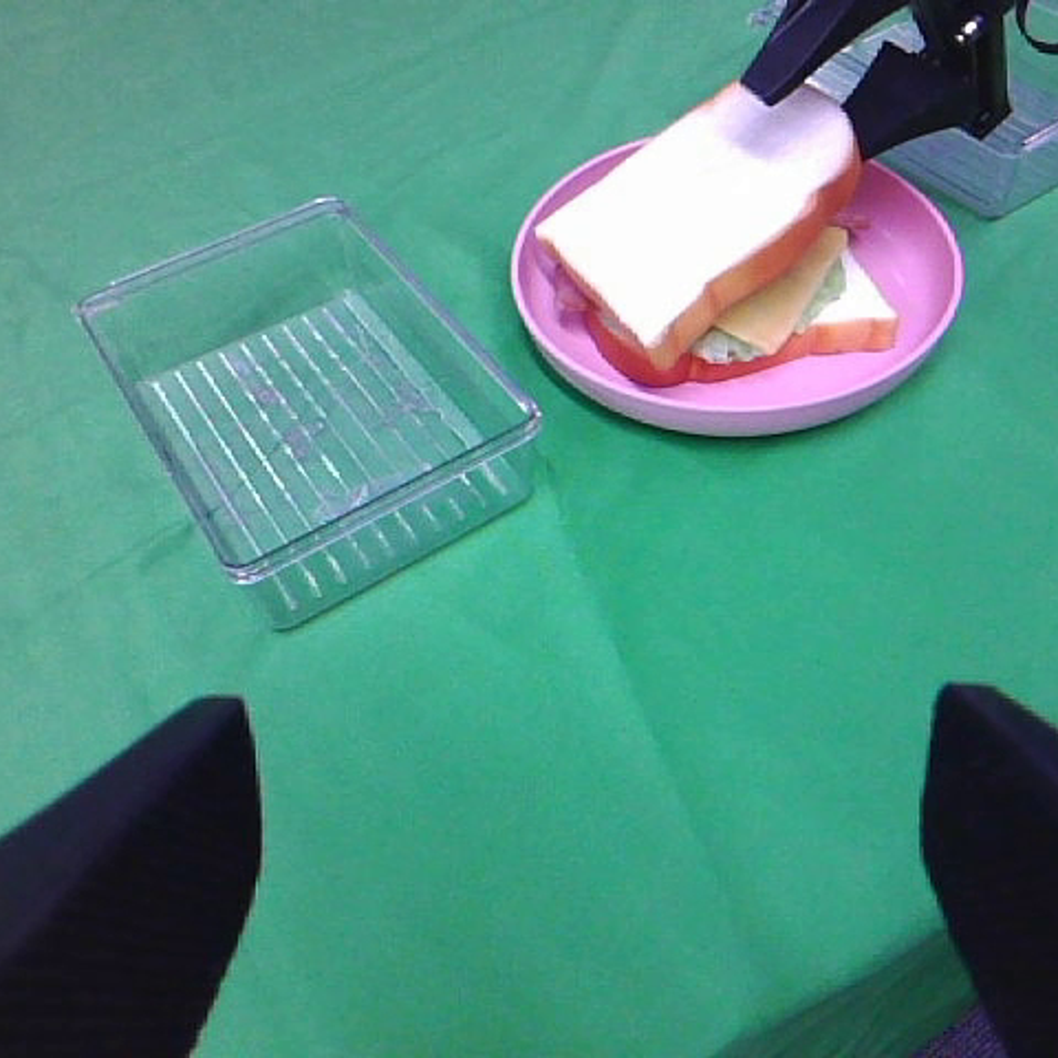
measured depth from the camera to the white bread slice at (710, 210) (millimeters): 488
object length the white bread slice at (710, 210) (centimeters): 13
